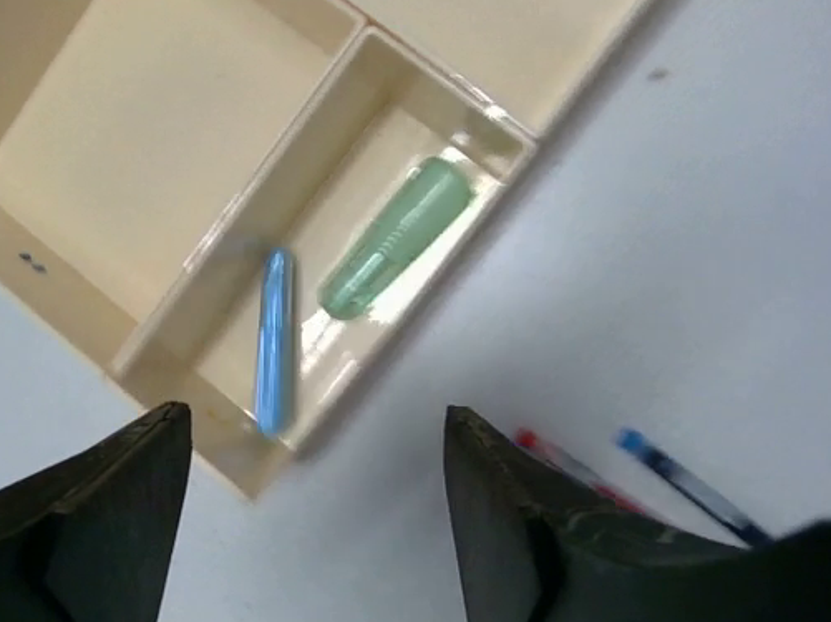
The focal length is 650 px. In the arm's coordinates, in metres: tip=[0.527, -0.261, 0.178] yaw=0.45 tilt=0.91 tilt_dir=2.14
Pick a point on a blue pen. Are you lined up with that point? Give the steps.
Blue pen: at (274, 380)
Going straight down, the gripper lands at: (380, 386)
Gap right in the picture ≈ -0.047 m
Gap up in the picture ≈ 0.003 m
Picture right, in the arm's axes = (cos(yaw), sin(yaw)) = (cos(0.45), sin(0.45)) = (0.900, 0.435)
Picture up, in the arm's axes = (-sin(yaw), cos(yaw)) = (-0.435, 0.900)
Move = gap right × picture right + gap up × picture up = -0.047 × (0.900, 0.435) + 0.003 × (-0.435, 0.900) = (-0.044, -0.018) m
Goal = tip + move = (0.527, -0.261) + (-0.044, -0.018) = (0.483, -0.279) m
Distance to move = √((-0.044)² + (-0.018)²) = 0.048 m
Lined up (within 0.02 m)? 0.048 ≥ 0.02, so no
